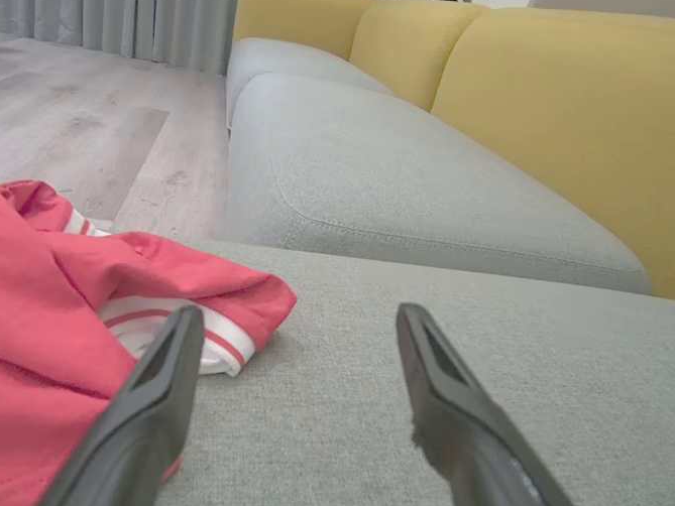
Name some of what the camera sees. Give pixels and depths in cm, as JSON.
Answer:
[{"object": "yellow backrest", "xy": [659, 129], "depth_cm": 80.4}]

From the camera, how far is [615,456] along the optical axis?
24.0cm

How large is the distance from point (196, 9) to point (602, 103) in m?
2.952

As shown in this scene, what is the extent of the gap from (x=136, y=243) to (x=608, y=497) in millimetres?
246

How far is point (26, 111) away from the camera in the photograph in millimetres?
1714

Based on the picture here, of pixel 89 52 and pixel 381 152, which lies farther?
pixel 89 52

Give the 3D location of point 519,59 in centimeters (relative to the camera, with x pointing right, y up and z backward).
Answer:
(42.3, 45.1, -121.1)

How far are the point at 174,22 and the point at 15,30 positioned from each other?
996 mm

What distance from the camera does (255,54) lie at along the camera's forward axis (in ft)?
6.390

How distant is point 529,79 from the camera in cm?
115.5

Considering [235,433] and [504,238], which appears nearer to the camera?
[235,433]

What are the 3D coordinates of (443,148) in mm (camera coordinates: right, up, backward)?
(190, 187, -919)

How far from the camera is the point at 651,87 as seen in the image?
2.750 ft

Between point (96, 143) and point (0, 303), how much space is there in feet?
5.295

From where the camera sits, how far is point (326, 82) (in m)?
1.399

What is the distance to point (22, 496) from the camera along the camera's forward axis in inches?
5.39

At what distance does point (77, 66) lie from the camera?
8.473 ft

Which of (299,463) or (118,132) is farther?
(118,132)
